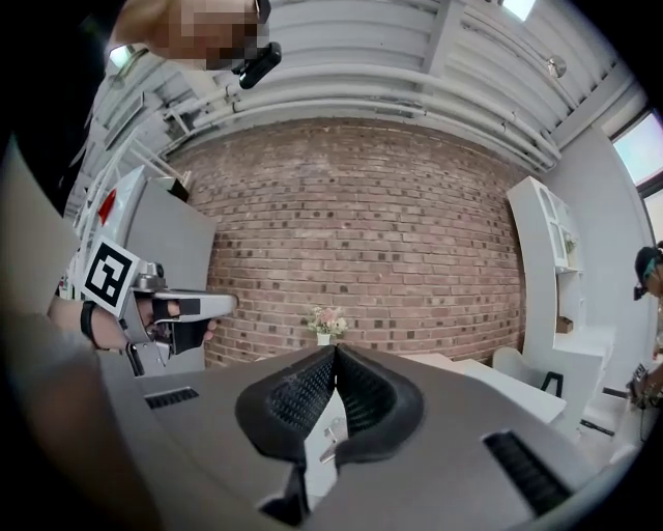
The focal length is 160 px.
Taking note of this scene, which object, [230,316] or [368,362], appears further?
[230,316]

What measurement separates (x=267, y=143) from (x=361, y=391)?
1560mm

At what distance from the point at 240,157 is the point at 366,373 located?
157.3cm

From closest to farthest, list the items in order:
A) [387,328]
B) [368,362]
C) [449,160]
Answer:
[368,362] < [387,328] < [449,160]

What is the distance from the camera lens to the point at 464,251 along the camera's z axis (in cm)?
83.7

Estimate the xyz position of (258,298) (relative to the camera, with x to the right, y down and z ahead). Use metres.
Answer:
(-0.431, 0.181, 0.832)

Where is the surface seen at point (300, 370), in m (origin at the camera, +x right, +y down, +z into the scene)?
(-0.017, 0.053, 0.070)

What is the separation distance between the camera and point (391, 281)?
823 mm

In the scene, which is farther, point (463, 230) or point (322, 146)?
point (322, 146)

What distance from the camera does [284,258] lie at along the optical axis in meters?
0.865

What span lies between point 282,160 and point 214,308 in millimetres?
1202

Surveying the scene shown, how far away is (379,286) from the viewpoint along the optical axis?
2.690 ft

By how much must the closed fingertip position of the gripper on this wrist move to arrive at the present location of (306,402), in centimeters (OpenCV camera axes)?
(-0.8, 1.9, -4.0)

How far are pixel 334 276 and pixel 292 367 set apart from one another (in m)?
0.764

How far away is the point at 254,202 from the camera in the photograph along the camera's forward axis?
3.086 ft

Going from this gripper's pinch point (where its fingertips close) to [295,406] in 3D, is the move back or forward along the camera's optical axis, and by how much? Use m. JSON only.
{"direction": "back", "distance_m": 0.047}

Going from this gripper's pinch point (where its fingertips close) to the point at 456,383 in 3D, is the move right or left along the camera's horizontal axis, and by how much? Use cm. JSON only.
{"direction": "right", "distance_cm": 5.9}

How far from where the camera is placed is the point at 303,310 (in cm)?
81.2

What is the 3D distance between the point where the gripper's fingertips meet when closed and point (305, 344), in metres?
0.781

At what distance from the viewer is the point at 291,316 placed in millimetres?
809

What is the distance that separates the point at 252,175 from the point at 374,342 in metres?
1.364

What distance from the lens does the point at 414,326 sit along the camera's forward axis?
77.5 centimetres

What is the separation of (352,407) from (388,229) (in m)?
0.906

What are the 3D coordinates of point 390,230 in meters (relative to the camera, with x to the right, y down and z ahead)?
(0.324, -0.208, 0.873)

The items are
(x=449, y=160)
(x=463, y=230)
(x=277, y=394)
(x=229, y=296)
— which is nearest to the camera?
(x=277, y=394)

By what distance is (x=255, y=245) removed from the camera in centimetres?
88.7

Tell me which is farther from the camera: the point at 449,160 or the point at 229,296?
the point at 449,160
